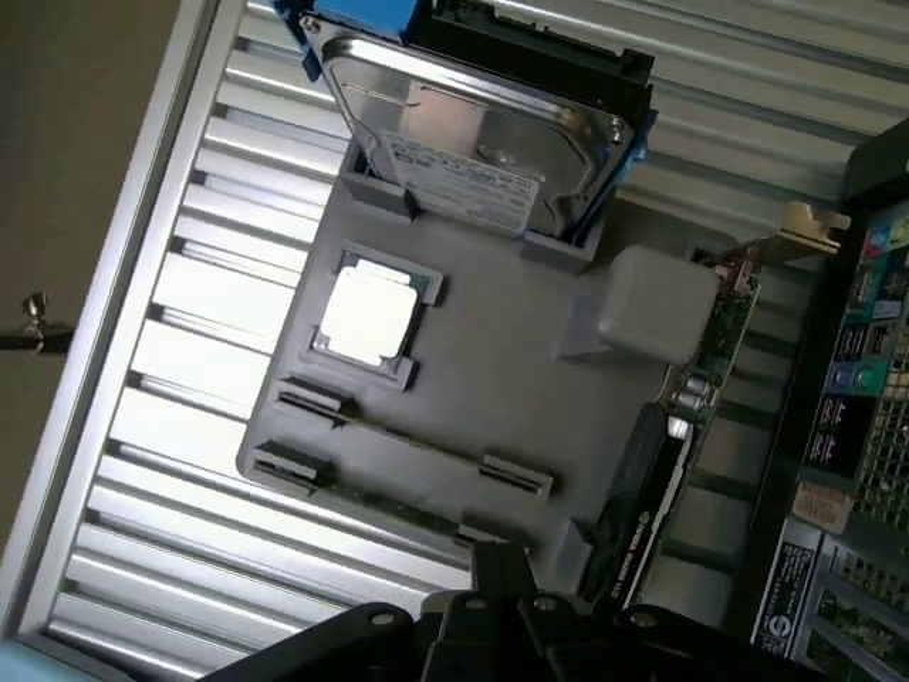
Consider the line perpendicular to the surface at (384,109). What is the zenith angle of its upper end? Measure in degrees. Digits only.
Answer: 89
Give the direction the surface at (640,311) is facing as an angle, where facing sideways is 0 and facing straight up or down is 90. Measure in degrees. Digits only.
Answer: 86
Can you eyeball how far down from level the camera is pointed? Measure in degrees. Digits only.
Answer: 86
